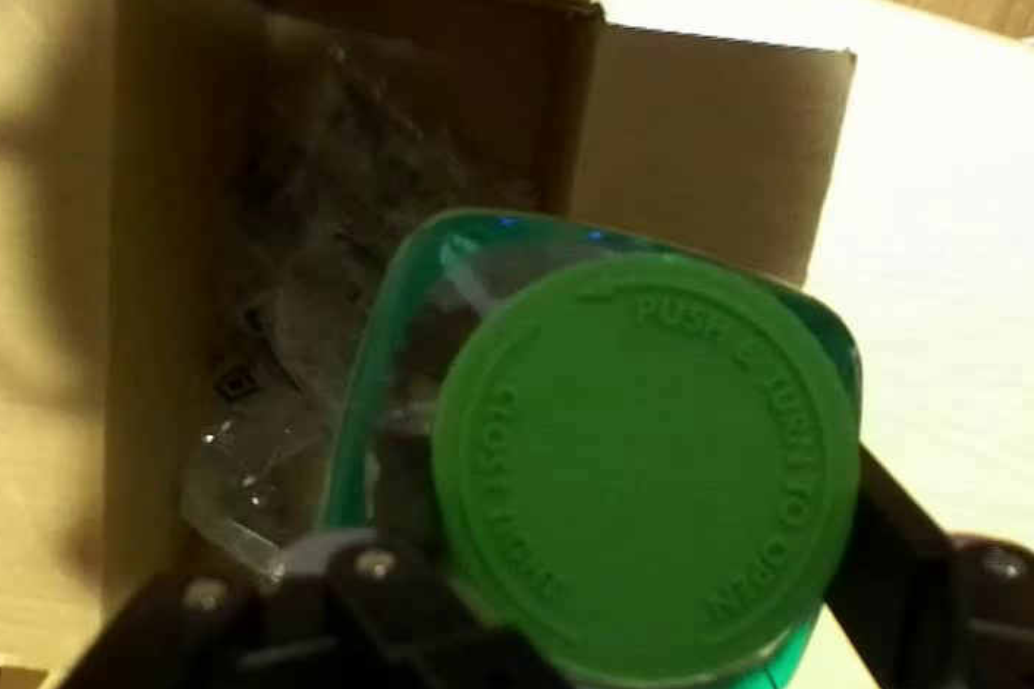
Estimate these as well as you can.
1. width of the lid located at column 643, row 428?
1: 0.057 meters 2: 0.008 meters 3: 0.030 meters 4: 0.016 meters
1
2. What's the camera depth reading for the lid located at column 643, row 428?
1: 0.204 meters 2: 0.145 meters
2
